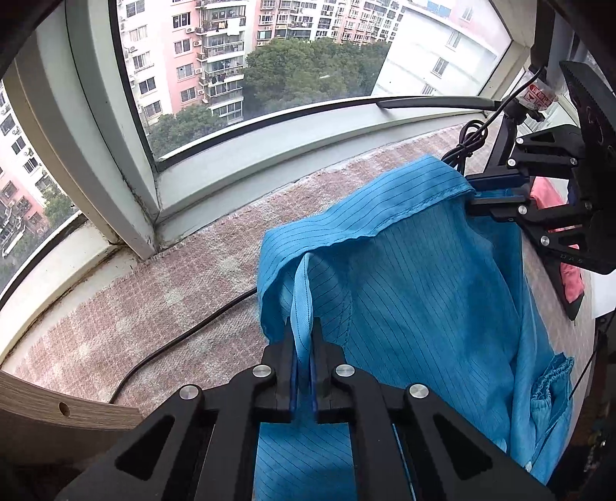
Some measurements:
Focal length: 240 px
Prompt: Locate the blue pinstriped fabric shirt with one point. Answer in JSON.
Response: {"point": [416, 293]}

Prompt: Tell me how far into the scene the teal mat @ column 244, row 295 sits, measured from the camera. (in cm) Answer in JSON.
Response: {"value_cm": null}

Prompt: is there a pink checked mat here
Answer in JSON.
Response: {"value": true}

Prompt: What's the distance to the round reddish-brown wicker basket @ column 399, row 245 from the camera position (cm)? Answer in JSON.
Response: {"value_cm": null}

